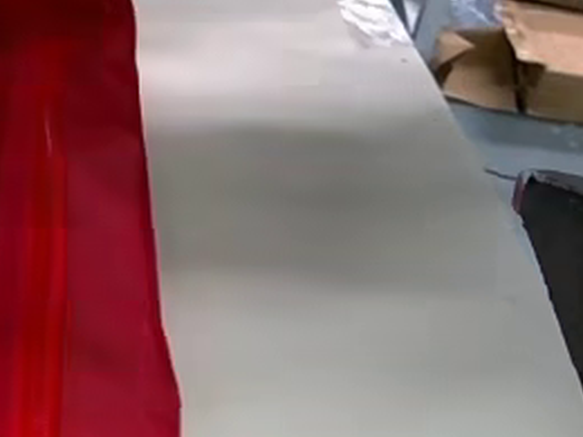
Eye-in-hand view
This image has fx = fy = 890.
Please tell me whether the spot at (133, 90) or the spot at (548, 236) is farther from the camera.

The spot at (133, 90).

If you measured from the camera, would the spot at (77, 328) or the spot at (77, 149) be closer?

The spot at (77, 328).

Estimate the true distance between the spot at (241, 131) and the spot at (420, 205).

~73mm.

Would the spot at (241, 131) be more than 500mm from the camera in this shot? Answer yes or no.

No.

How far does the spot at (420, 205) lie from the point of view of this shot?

~338mm.

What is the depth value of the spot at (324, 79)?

~386mm.

